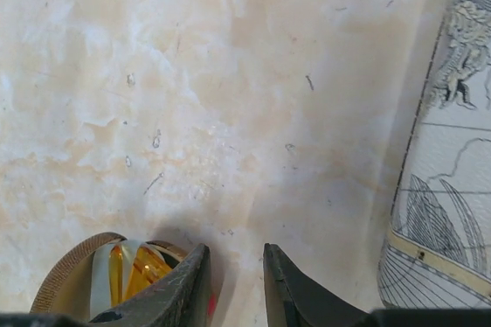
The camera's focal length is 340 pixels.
distance left right from fingers to the grey map-patterned case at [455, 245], in cm?
Answer:
Right 7.1cm.
What's the camera's distance to the grey map-patterned case, in cm?
Answer:
Approx. 11.0cm.
